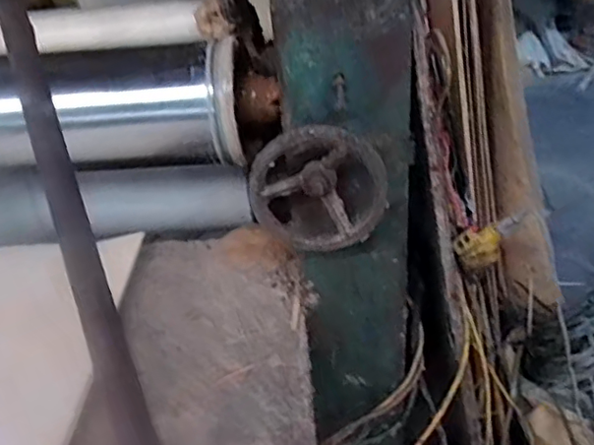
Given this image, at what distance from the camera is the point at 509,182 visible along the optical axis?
3.509 feet

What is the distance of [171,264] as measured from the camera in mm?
962

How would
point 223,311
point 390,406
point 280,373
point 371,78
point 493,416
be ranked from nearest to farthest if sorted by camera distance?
point 371,78, point 280,373, point 223,311, point 390,406, point 493,416

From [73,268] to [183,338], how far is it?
0.410 meters

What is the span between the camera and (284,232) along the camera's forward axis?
0.719 meters

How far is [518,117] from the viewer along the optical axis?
3.307 feet

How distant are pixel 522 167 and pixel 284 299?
19.98 inches

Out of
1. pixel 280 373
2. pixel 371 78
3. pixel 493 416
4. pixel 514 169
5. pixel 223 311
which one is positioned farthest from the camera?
pixel 493 416

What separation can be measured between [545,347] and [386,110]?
2.549ft

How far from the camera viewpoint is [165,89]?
0.889 m

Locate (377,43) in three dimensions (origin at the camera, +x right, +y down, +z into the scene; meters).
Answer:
(0.092, -0.205, 0.657)

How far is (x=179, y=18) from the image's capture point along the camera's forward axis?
963mm

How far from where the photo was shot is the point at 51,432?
0.686 m

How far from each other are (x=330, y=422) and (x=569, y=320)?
504mm

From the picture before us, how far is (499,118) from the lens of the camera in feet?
3.315

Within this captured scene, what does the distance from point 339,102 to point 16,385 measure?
1.852 feet

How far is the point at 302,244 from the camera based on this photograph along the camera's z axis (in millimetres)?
727

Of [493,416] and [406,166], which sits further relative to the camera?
[493,416]

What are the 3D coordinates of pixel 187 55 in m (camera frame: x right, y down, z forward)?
(-0.173, -0.263, 0.905)

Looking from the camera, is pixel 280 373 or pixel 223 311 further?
pixel 223 311

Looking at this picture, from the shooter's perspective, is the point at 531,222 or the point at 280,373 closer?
the point at 280,373

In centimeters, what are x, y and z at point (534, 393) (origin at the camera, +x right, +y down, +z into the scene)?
(47.5, 34.1, 114.7)

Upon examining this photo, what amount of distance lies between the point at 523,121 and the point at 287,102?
52.8 cm
